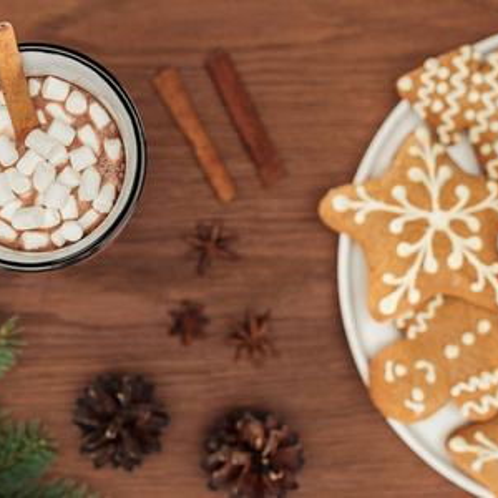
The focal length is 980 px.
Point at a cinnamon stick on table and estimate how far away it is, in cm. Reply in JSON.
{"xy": [195, 133], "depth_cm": 45.5}
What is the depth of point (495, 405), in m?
0.443
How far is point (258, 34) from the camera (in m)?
0.458
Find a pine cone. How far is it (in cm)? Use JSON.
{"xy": [120, 420], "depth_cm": 44.7}
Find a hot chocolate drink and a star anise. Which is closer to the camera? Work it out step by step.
Hot chocolate drink: at (37, 168), depth: about 39.6 cm
Star anise: at (209, 244), depth: about 45.4 cm
Compare the depths: 39.6 < 45.4
Closer to the camera: hot chocolate drink
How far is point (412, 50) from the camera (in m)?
0.458
